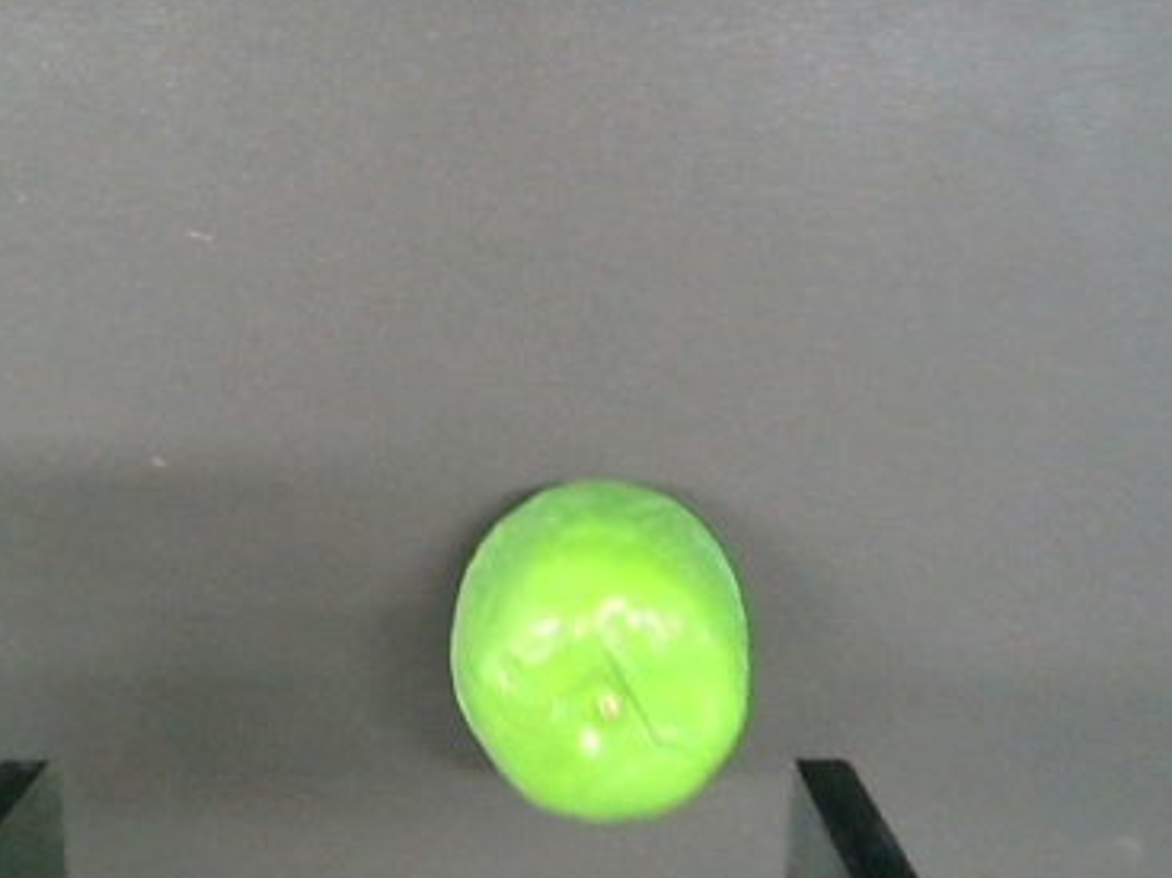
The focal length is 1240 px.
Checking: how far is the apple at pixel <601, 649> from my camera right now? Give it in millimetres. About 259 mm from the camera.
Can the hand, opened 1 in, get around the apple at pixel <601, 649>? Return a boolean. false
